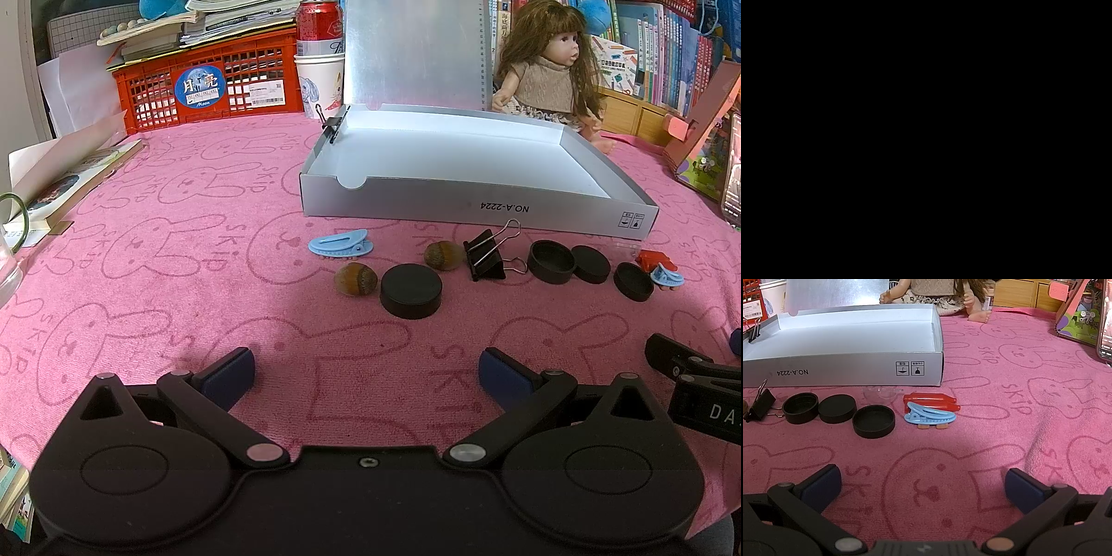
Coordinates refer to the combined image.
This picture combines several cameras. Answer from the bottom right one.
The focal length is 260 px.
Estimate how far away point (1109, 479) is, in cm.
15.4
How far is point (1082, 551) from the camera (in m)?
0.047
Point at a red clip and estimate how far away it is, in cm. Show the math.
Pixel: (930, 396)
Edge pixels: (903, 398), (954, 398)
Span in the image = 954 - 903 = 51 px
True span ~ 4.4 cm
Distance = focal length * true span / span in the image = 260 * 4.4 / 51 = 22.4 cm
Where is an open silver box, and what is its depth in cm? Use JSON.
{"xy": [824, 374], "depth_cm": 24.2}
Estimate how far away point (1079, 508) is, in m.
0.078
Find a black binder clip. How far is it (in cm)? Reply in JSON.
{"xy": [760, 404], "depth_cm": 20.4}
